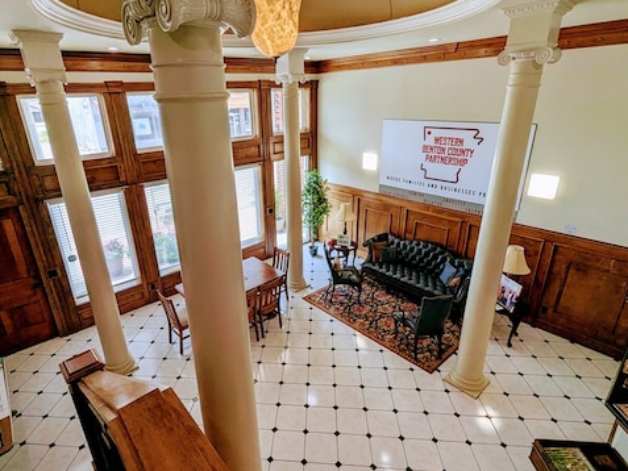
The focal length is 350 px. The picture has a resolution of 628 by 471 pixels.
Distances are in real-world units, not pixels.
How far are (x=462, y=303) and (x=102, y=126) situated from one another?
18.7 feet

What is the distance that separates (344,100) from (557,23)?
13.9ft

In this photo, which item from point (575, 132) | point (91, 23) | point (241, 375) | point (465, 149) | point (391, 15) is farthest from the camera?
point (465, 149)

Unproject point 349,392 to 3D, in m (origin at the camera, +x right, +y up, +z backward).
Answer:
(0.39, -1.82, -4.16)

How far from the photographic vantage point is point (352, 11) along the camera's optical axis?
12.8ft

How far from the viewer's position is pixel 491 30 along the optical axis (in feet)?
13.4

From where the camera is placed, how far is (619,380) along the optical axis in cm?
312

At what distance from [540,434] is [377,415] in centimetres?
158

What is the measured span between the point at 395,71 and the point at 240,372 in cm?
570

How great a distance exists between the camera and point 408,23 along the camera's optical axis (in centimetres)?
370

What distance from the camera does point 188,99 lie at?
3.98 feet

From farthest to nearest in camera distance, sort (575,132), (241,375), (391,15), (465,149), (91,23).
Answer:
(465,149) → (575,132) → (391,15) → (91,23) → (241,375)

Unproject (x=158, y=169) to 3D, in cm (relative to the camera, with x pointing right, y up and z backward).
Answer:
(-248, 105, -531)

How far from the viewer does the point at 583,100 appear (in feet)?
14.5

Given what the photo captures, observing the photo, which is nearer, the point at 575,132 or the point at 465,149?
the point at 575,132

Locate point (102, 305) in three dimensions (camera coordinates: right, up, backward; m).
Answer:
(-2.41, -0.80, -3.77)

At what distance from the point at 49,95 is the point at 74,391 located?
2691mm

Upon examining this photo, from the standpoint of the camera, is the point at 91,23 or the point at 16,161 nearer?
the point at 91,23

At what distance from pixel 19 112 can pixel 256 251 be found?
433 centimetres

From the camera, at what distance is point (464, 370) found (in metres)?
4.19

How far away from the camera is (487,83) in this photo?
200 inches

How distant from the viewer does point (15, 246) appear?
4207 millimetres
